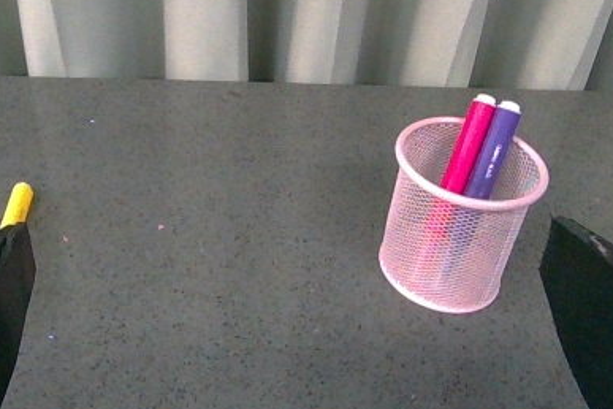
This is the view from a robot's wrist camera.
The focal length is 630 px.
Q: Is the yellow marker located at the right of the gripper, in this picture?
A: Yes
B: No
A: B
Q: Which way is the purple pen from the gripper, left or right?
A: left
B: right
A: B
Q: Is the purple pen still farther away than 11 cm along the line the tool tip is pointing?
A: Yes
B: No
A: A
